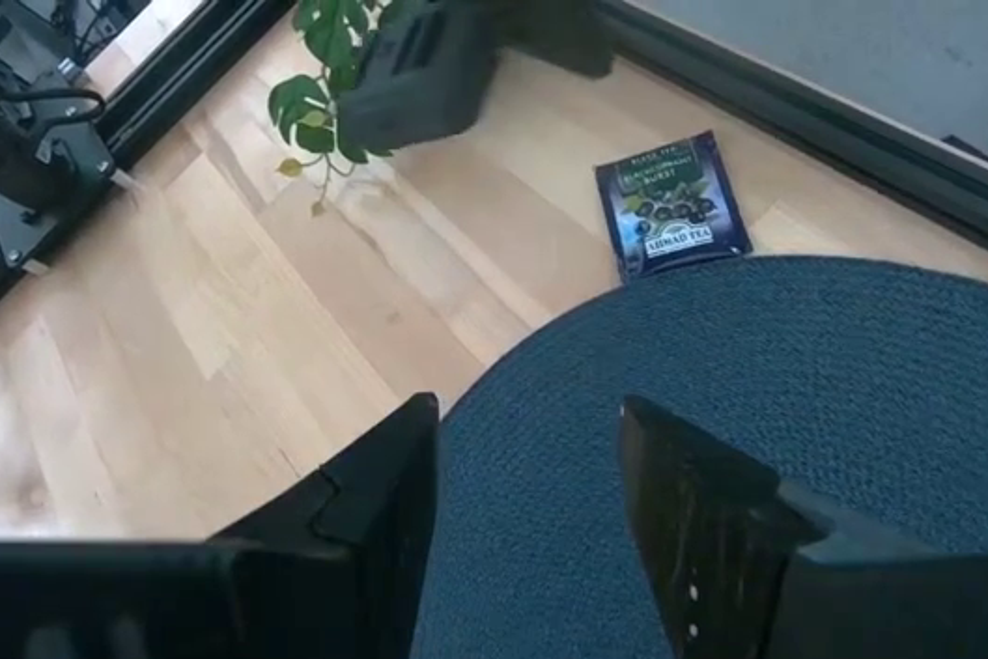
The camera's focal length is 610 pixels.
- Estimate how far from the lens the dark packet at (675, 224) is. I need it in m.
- 0.311m.
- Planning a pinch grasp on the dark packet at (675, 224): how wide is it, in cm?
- 6.3cm.
